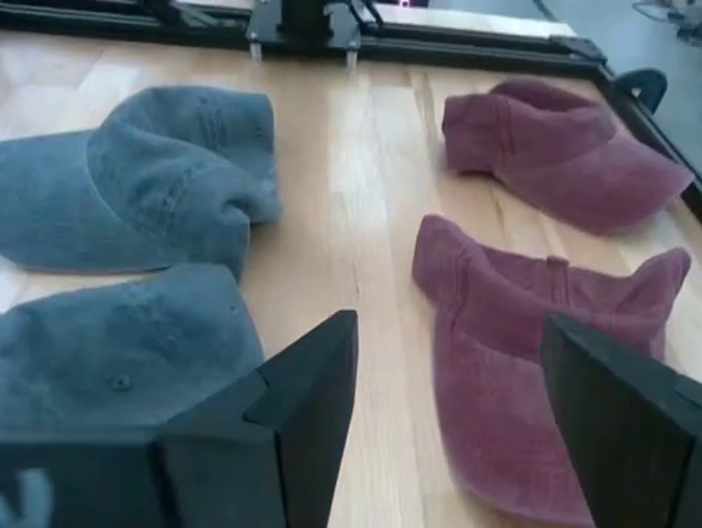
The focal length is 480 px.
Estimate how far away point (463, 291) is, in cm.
29.0
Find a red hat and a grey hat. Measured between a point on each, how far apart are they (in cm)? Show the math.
Red hat: at (535, 134), depth ≈ 41.3 cm
Grey hat: at (140, 193), depth ≈ 29.7 cm
Difference in the image plane ≈ 28.6 cm
Depth difference = 41.3 - 29.7 = 11.6 cm
Straight-line distance = √(difference in the image plane² + depth difference²) = √(28.6² + 11.6²) = 30.9 cm
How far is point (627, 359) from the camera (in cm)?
8.2
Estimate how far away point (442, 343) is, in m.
0.29
